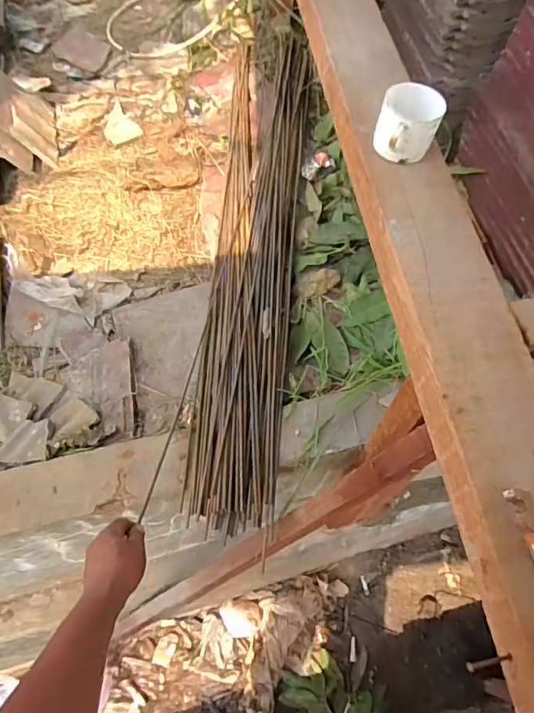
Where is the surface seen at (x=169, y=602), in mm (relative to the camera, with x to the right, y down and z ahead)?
(-225, 566, 1145)

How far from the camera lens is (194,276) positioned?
3.825 ft

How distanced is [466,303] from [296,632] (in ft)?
4.52

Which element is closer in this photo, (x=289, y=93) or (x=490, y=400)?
(x=490, y=400)

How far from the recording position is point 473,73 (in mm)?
1043

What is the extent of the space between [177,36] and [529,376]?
1.53 metres

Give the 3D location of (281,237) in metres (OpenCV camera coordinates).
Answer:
(0.031, -0.266, 1.126)

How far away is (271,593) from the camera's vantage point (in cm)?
160.5

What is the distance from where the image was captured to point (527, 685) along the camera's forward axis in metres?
0.42

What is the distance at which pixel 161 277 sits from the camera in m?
1.16

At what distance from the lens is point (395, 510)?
52.67 inches

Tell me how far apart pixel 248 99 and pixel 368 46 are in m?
0.60

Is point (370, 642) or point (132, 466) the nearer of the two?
point (132, 466)

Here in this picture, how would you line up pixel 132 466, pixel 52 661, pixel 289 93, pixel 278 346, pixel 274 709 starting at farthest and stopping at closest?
pixel 274 709 → pixel 289 93 → pixel 278 346 → pixel 132 466 → pixel 52 661

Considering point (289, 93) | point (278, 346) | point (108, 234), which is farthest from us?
point (289, 93)

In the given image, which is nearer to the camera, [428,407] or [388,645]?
[428,407]

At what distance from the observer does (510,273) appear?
1081mm

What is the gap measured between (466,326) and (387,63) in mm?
519

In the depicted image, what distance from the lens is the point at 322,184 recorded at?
1245 millimetres

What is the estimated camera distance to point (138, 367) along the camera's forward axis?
1034 mm

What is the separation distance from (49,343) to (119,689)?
115.6 centimetres

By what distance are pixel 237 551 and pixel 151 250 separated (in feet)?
2.32

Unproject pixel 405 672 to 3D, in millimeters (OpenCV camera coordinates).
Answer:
(442, 1009, 1597)
